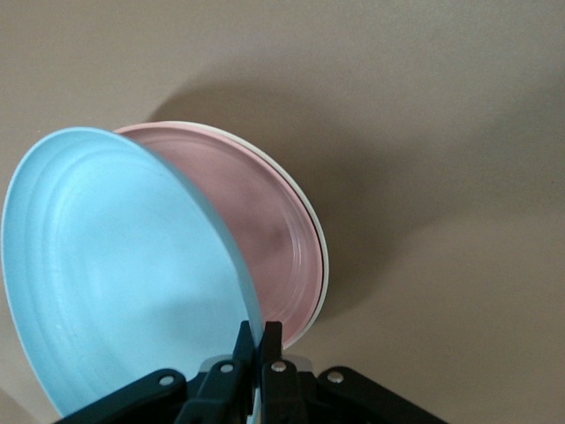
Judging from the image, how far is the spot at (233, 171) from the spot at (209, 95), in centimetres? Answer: 5.4 centimetres
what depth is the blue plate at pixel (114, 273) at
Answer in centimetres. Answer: 20.7 centimetres
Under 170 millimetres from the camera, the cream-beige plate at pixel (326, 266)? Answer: nope
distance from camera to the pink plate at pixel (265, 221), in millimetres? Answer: 233 millimetres
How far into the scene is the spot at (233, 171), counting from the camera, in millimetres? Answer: 226 millimetres
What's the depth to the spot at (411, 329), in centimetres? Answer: 26.2 centimetres
